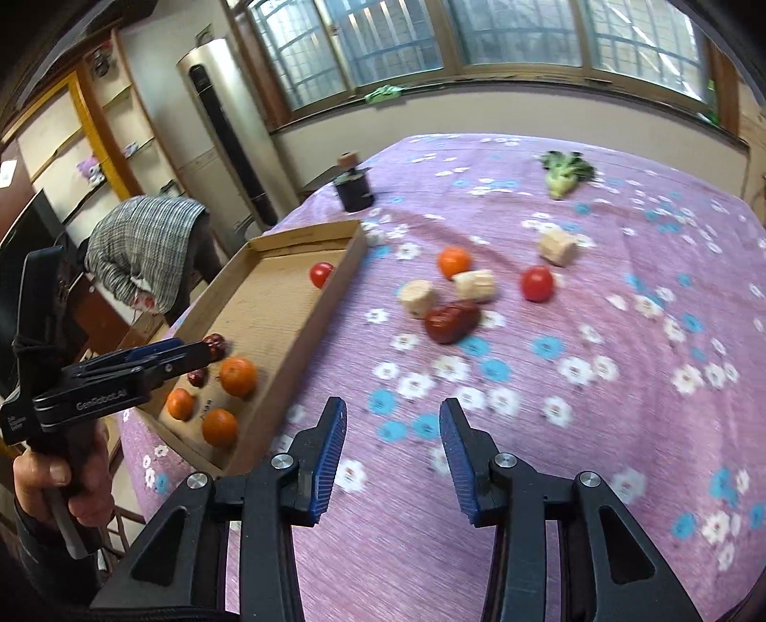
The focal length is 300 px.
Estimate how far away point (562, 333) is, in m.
0.20
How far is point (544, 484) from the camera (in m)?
0.07
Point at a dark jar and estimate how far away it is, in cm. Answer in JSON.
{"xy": [353, 189], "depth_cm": 41.6}
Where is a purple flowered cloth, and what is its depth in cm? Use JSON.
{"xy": [599, 431], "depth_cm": 15.0}
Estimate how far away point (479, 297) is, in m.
0.24
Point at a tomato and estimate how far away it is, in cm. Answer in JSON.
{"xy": [537, 283], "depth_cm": 21.8}
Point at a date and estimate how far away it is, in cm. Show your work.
Position in the image: (451, 322)
Opposite edges: (424, 330), (481, 315)
Span in pixels = sqrt((481 - 424)^2 + (330 - 315)^2) = 59 px
Real span ≈ 4.7 cm
Distance from the camera = focal length * real span / span in pixels = 300 * 4.7 / 59 = 23.9 cm
